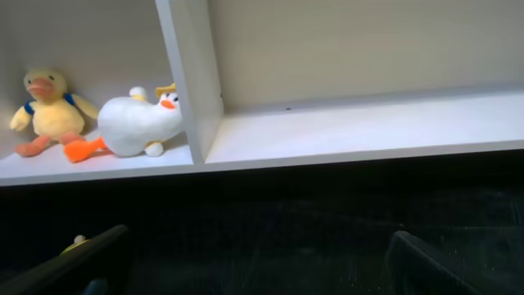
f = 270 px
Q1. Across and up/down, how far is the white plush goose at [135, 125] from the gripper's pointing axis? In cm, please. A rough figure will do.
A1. 16 cm to the left; 6 cm down

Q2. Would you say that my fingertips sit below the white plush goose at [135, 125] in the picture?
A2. yes

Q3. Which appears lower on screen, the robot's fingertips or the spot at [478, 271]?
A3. the spot at [478, 271]

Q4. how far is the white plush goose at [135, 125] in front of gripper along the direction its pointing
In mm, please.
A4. 228 mm

